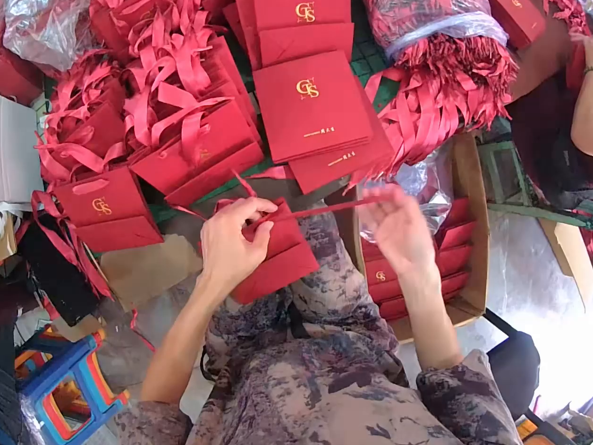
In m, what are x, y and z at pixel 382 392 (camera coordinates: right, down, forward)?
(0.091, 0.191, 0.273)

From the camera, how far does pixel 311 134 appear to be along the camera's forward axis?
0.378 m

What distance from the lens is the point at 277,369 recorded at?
332mm

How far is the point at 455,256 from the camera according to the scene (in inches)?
30.68

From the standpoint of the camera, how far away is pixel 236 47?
0.380 meters

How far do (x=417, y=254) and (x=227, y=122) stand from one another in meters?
0.276

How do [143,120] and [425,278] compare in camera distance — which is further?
[425,278]

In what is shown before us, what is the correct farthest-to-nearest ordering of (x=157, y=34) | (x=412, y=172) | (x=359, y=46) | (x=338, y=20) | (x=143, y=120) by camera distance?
(x=412, y=172) → (x=359, y=46) → (x=338, y=20) → (x=157, y=34) → (x=143, y=120)

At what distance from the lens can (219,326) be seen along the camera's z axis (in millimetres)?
501

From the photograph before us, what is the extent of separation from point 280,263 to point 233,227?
139 millimetres

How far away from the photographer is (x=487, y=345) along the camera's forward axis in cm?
92.4

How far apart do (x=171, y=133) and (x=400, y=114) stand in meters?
0.322

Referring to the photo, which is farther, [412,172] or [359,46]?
[412,172]

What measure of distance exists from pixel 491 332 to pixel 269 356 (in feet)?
3.704

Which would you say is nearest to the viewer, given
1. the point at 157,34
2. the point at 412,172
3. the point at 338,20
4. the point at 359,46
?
the point at 157,34

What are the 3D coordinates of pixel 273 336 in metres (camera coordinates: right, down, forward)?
(-0.042, 0.203, 0.491)

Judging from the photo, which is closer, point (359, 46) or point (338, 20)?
point (338, 20)

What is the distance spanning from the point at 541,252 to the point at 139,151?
1.483 metres

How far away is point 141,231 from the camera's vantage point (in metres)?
0.378

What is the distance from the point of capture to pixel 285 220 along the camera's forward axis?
1.335 feet

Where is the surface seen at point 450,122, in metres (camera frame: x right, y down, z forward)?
(0.259, -0.165, 0.422)

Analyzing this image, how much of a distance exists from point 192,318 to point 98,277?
226 millimetres

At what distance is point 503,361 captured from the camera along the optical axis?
0.586m
